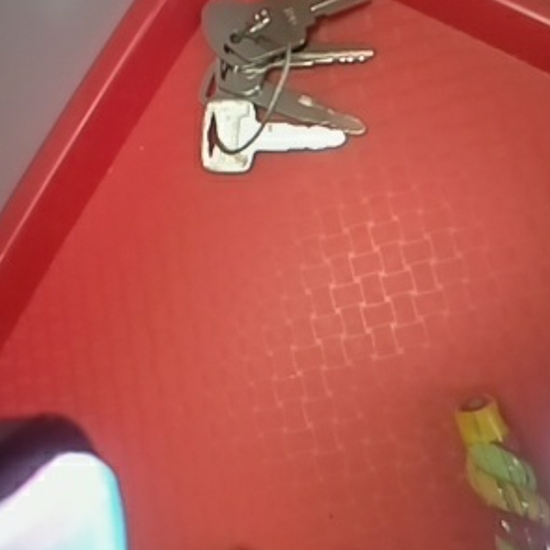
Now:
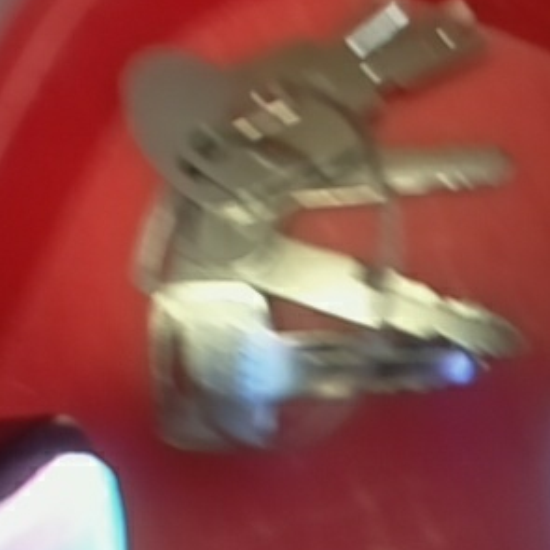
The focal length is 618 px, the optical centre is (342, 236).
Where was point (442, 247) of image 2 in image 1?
[339, 90]
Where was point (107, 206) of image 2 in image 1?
[190, 68]
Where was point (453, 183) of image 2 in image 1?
[344, 60]
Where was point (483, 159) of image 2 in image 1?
[361, 50]
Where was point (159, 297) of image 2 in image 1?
[210, 107]
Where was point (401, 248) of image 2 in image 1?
[320, 90]
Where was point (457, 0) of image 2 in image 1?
out of view
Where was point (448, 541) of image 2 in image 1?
[325, 218]
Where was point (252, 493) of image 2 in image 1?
[242, 194]
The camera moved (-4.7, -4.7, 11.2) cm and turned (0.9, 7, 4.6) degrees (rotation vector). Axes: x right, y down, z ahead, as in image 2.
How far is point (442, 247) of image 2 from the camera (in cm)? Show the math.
Match in image 1: (339, 90)
Lens distortion: small
Corrected for the turn = (339, 90) rotated by (-0.9, -7, -4.6) degrees = (252, 103)
Parallax in x = 252 − 442 = -190 px
Pixels from centre = 252 − 342 = -90 px
Depth = (focal length × move right − pixels from centre × move ahead) / parallax = (618 × (-4.7) − (-90) × 11.2) / (-190) = (-2904.6 − (-1008)) / (-190) = -1896.6 / (-190) = 10.0 cm
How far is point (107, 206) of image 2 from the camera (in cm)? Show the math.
Match in image 1: (190, 68)
Lens distortion: small
Corrected for the turn = (190, 68) rotated by (-0.9, -7, -4.6) degrees = (95, 88)
Parallax in y = 88 − 206 = -118 px
Pixels from centre = 88 − 236 = -148 px
Depth = (focal length × move down − pixels from centre × move ahead) / parallax = (618 × (-4.7) − (-148) × 11.2) / (-118) = (-2904.6 − (-1657.6)) / (-118) = -1247 / (-118) = 10.6 cm
